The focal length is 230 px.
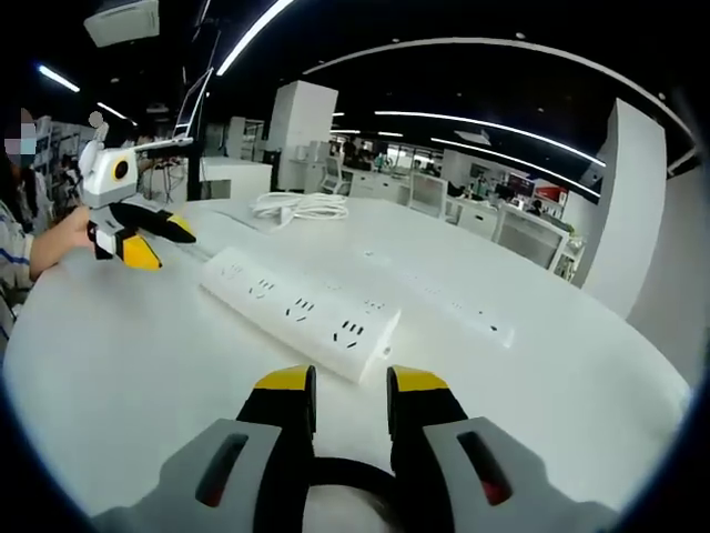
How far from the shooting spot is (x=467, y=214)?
2058mm

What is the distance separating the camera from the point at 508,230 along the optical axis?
115.1cm

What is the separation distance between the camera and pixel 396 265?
0.380 metres

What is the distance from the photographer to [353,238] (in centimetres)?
46.4

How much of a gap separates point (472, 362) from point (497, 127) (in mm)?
4878

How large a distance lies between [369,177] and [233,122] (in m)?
4.021

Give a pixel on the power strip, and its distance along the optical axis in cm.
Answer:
(296, 312), 18.9 cm

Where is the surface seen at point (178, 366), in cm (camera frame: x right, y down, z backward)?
(-13.5, 7.8, -13.0)

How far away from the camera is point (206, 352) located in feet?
0.504

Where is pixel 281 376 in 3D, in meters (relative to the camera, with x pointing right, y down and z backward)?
(-0.030, 0.047, -0.088)

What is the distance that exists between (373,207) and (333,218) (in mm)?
307

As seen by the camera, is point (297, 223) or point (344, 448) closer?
point (344, 448)

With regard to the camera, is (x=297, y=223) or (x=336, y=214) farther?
(x=336, y=214)

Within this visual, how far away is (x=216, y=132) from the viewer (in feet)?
13.876

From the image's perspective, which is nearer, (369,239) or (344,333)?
(344,333)

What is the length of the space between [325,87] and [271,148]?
1.821 meters

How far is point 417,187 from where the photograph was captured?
228.7cm

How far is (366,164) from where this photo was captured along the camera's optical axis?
13.348 ft
